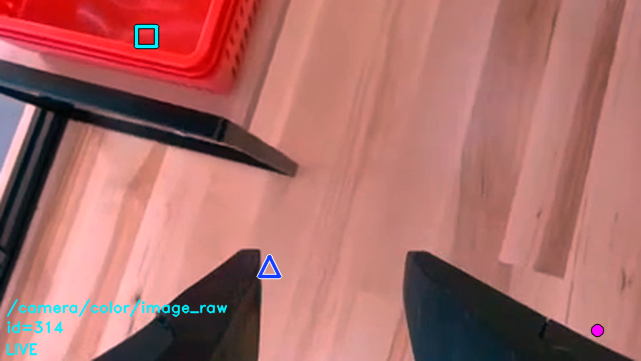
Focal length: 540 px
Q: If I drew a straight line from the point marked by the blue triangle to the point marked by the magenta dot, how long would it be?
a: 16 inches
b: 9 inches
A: b
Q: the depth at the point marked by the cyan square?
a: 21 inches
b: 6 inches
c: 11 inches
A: c
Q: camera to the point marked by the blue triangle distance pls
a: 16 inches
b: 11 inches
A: a
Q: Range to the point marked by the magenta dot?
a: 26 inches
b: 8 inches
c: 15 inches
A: c
